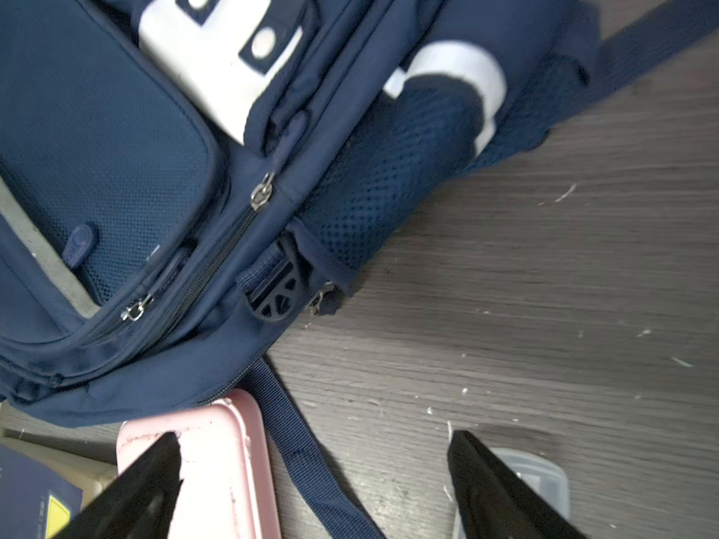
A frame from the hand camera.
Prompt: Report the depth value at the surface at [528, 305]. Give it in inches.
Response: It's roughly 6.8 inches from the lens.

Prompt: When you look at this picture and think about how far things are from the camera, which would you say is nearer, the surface at [499, 503] or the surface at [558, 219]?
Response: the surface at [499, 503]

Prompt: depth of the surface at [91, 38]
Give it in inches.
Response: It's about 6.1 inches away.

Prompt: what depth is the surface at [299, 437] at
Give it in inches.
Response: That's 7.2 inches.

Prompt: What distance separates the surface at [454, 303] from the camera (inches)?
Response: Estimated at 7.0 inches.

Prompt: I need to know if the surface at [407, 37] is closer than 2 inches to the camera.
Response: No.

